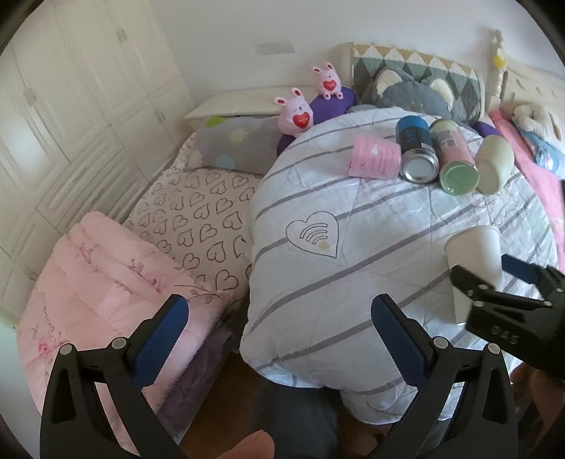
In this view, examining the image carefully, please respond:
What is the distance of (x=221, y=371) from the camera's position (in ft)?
2.589

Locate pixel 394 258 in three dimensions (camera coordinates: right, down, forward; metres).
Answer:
(0.123, 0.032, 0.219)

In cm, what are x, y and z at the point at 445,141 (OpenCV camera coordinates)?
(24.4, -13.3, 24.4)

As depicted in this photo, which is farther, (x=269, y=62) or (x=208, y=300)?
(x=269, y=62)

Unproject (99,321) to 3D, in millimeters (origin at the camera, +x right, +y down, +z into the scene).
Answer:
(-512, 256, 418)

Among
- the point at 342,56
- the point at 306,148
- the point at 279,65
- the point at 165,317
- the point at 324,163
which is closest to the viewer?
the point at 165,317

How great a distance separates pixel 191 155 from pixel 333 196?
3.728 feet

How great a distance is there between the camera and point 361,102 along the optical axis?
2.871 feet

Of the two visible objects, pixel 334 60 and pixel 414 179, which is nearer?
pixel 414 179

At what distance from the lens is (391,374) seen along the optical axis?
15.3 cm

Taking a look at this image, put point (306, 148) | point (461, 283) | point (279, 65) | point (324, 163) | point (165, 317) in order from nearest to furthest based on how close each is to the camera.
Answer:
point (165, 317)
point (461, 283)
point (324, 163)
point (306, 148)
point (279, 65)

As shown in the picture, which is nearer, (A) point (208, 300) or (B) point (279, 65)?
(A) point (208, 300)

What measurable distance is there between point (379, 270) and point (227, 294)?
1.591 ft

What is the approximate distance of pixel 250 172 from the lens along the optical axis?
1.022 m

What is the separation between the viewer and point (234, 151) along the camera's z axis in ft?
3.333

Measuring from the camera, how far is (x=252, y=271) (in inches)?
10.93

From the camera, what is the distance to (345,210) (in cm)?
26.9

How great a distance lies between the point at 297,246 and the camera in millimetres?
251

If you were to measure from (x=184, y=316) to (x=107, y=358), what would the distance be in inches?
2.00

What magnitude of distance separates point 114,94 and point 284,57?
1206mm

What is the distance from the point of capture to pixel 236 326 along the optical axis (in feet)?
2.274

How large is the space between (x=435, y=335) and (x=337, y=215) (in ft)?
0.597

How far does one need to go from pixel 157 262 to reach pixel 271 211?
0.509 meters
